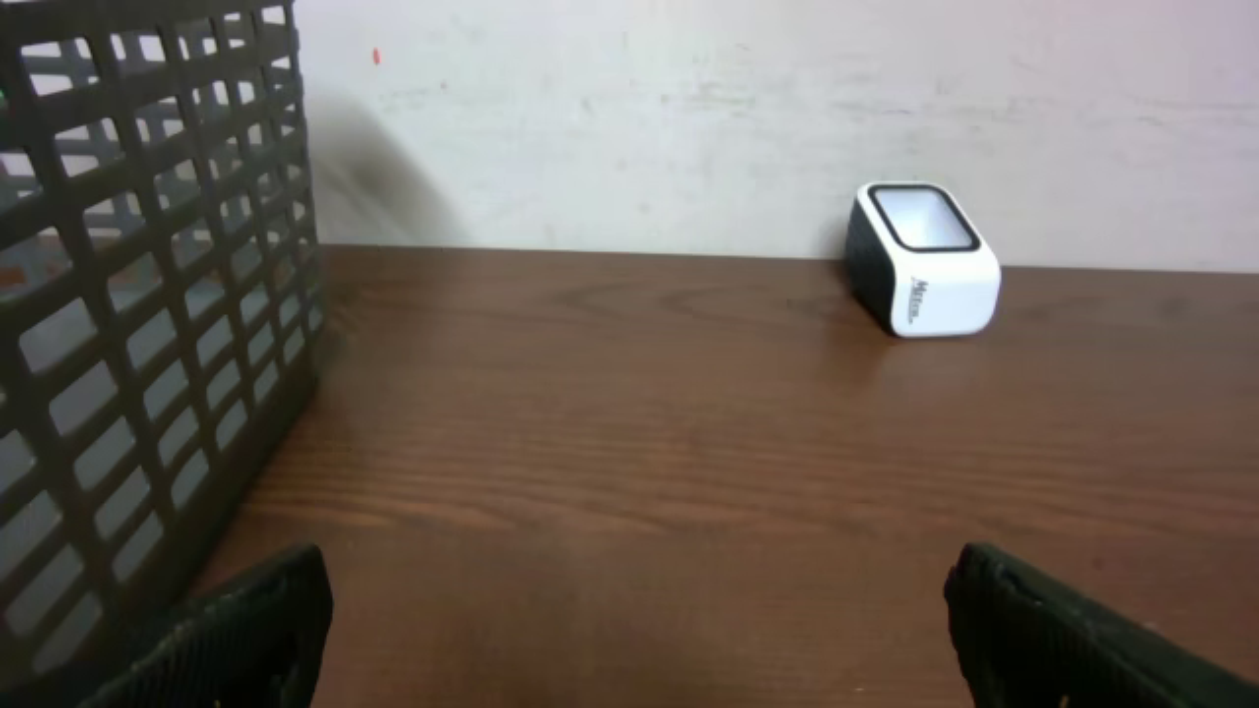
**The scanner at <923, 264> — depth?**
about 462 mm

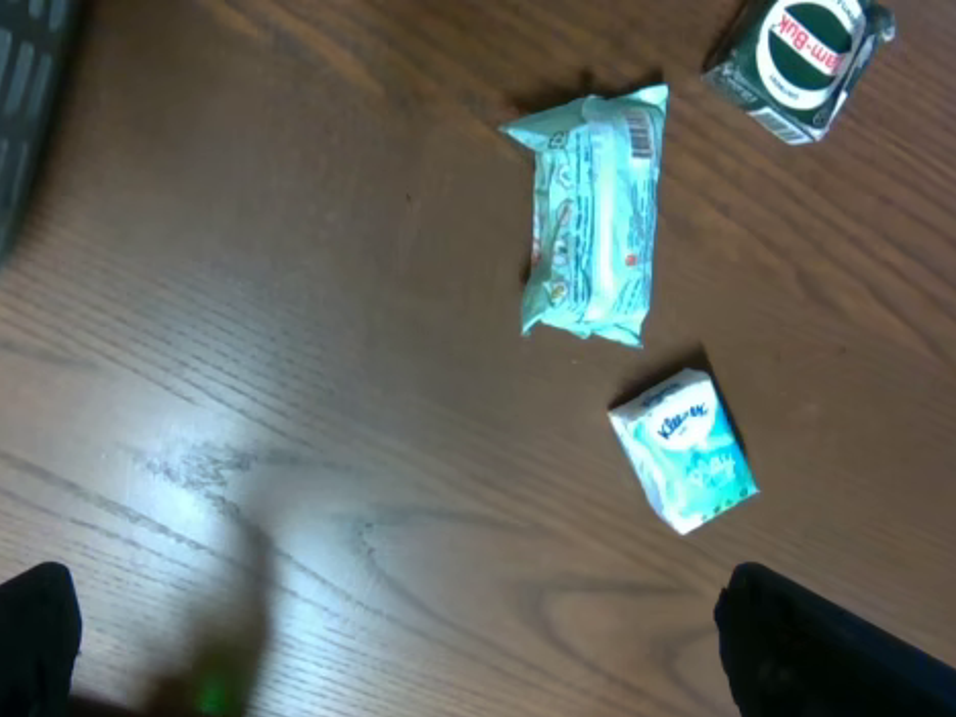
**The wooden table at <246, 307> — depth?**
about 339 mm

